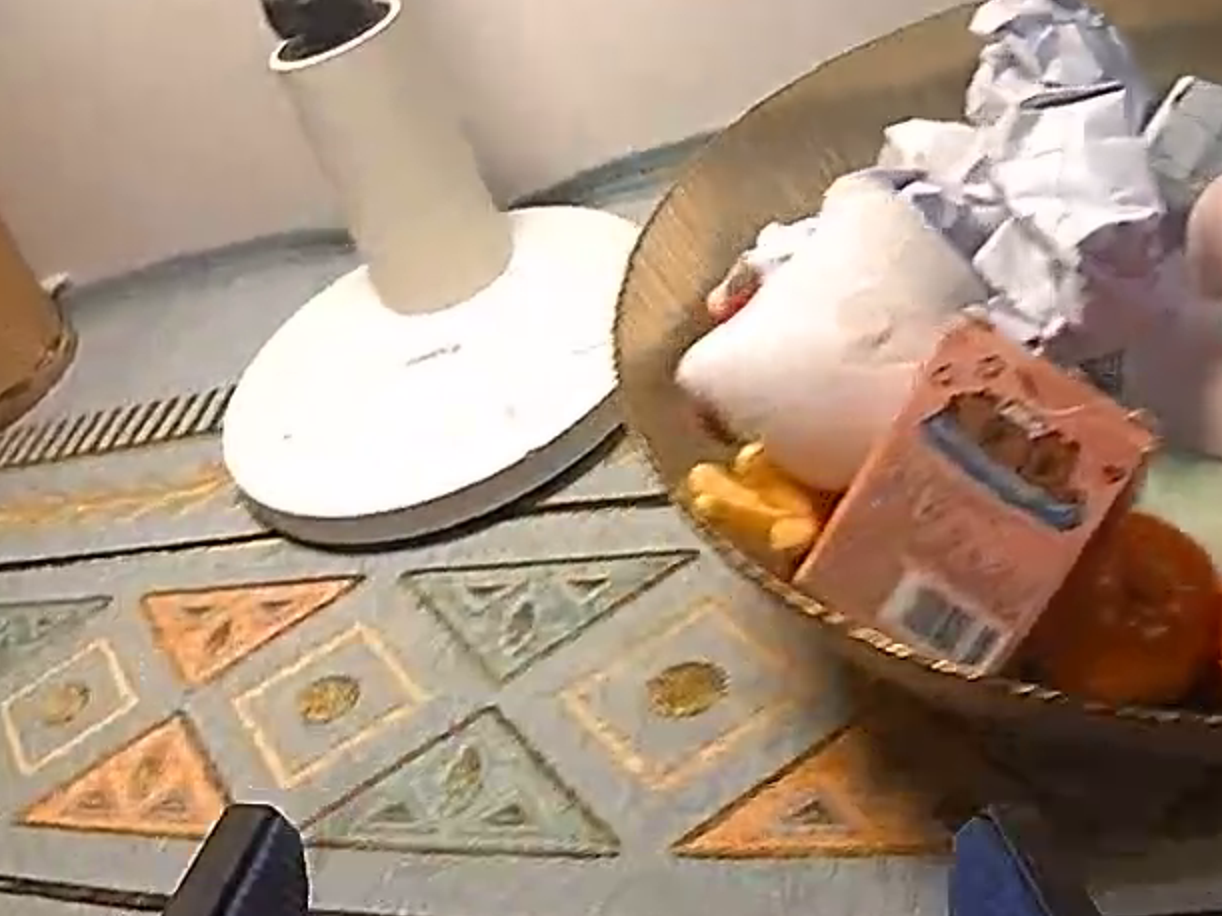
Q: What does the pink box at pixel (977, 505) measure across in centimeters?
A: 3.9 centimetres
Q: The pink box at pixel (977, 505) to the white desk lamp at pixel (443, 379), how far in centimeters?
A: 22.1 centimetres
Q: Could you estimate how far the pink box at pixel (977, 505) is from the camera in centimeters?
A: 20.4 centimetres
